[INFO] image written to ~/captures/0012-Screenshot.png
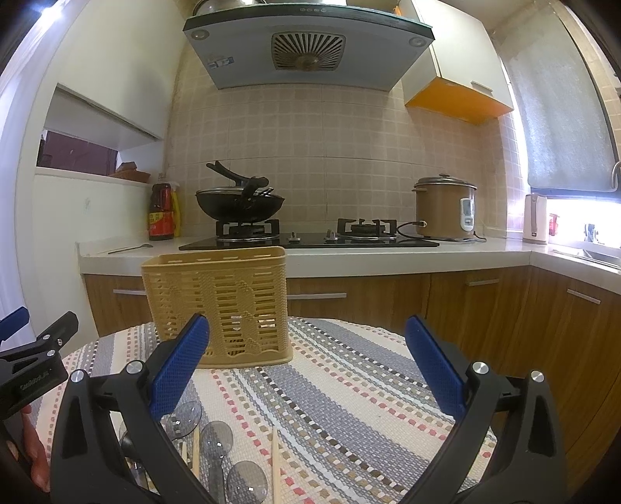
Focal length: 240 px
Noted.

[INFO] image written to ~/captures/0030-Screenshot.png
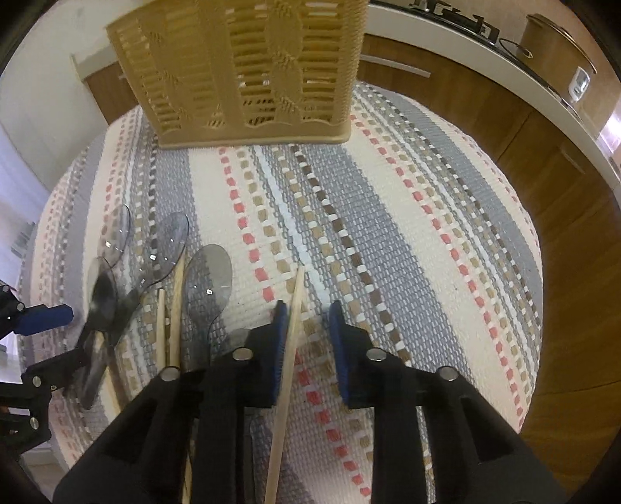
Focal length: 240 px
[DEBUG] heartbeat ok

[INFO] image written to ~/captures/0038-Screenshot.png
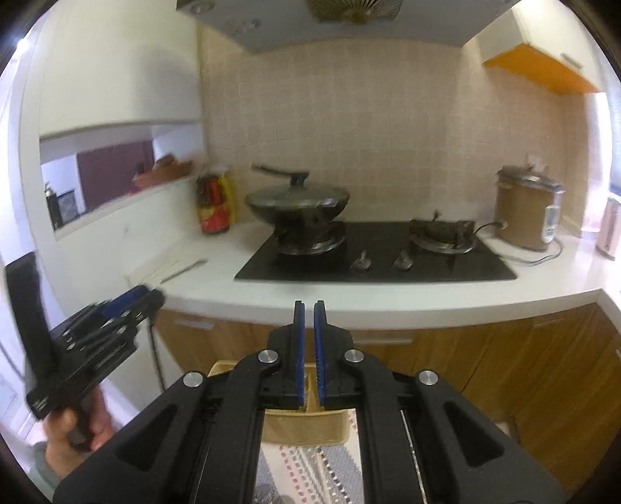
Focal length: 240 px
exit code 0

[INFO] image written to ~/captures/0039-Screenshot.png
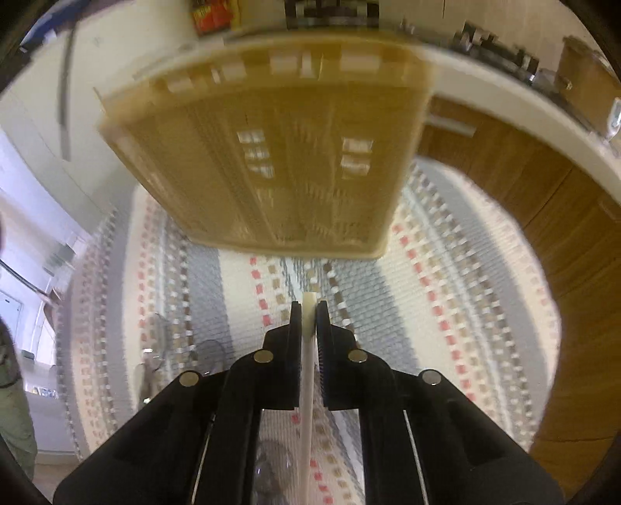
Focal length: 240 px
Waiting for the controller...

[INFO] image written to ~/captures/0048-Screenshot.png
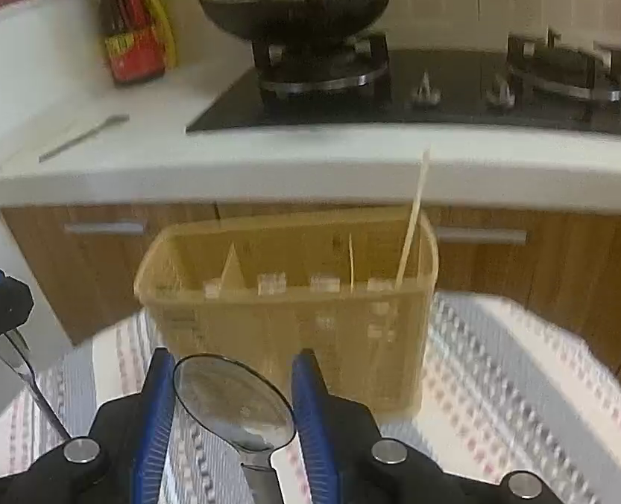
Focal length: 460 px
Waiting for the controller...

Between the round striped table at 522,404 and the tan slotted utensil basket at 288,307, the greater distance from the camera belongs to the round striped table.
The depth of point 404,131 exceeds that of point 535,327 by 11.4cm.
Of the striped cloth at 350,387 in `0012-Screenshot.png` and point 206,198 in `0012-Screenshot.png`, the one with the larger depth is point 206,198 in `0012-Screenshot.png`.
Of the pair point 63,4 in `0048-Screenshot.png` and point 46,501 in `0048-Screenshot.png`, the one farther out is point 63,4 in `0048-Screenshot.png`.
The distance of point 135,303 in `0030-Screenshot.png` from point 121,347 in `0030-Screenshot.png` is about 3.4cm.
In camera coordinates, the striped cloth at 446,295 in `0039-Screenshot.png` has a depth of 16.5cm.
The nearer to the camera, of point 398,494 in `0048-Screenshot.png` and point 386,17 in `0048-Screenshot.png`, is point 398,494 in `0048-Screenshot.png`.
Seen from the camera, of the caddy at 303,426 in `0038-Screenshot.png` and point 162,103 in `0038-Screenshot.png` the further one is point 162,103 in `0038-Screenshot.png`.
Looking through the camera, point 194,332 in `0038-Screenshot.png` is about 59.7cm away.
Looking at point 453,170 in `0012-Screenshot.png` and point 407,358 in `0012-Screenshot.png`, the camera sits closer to point 407,358 in `0012-Screenshot.png`.
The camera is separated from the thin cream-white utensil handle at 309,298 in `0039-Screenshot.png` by 14.5cm.
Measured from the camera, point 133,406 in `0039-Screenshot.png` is 14.1cm away.
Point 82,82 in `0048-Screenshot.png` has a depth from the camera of 81.7cm.
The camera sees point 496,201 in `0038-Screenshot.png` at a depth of 62.9cm.
